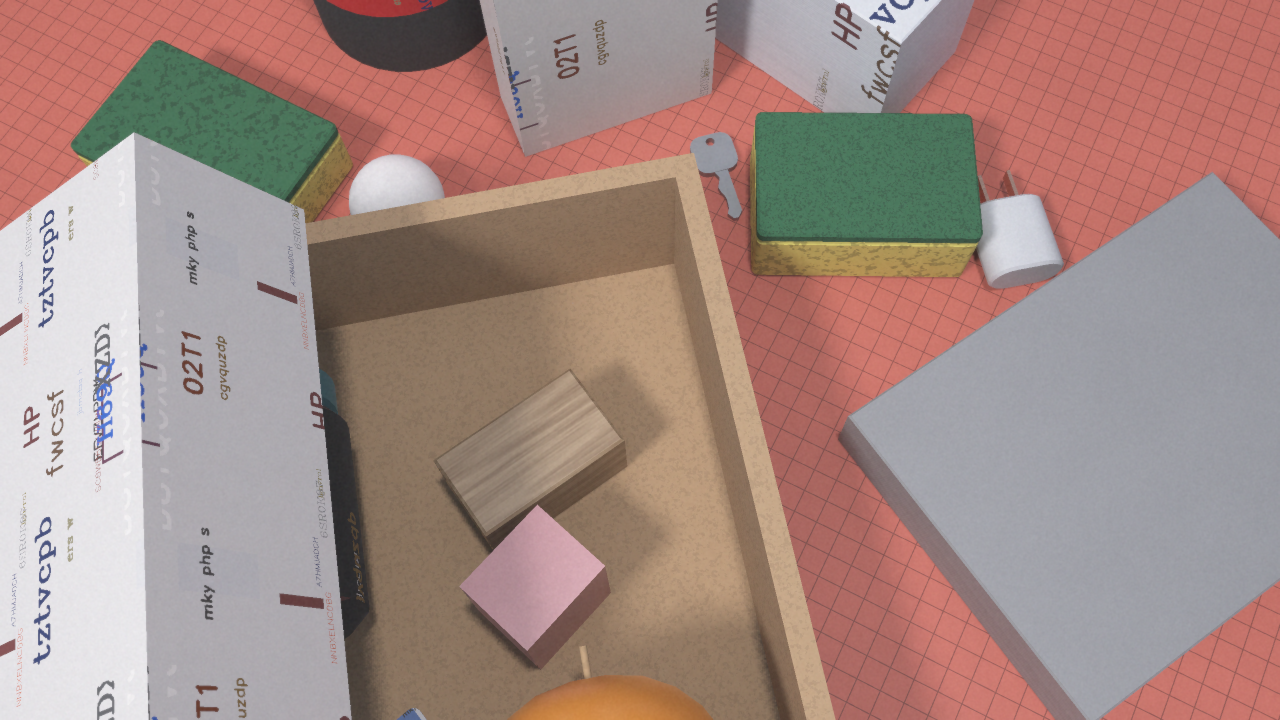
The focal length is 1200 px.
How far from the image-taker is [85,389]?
313 millimetres

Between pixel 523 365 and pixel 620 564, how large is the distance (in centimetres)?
9.2

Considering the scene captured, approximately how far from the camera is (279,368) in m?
0.343

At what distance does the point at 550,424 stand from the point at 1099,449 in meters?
0.205

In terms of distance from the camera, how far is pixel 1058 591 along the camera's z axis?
0.430m

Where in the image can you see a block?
(534,458)

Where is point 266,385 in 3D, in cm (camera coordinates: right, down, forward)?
(-10.5, 0.7, 33.6)

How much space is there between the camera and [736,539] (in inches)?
18.36

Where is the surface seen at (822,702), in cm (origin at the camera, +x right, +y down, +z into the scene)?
(5.7, 10.7, 37.4)

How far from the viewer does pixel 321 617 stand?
12.58 inches

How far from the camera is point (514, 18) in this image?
0.448 meters

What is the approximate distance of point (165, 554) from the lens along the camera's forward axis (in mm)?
286

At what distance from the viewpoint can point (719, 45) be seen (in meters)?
0.556

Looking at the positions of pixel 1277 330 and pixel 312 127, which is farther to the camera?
pixel 312 127

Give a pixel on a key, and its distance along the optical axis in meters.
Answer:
[718, 166], 0.528 meters

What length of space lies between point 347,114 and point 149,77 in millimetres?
84

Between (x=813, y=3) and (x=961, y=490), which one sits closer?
(x=961, y=490)

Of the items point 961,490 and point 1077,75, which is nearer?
point 961,490

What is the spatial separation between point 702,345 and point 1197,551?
19.5cm
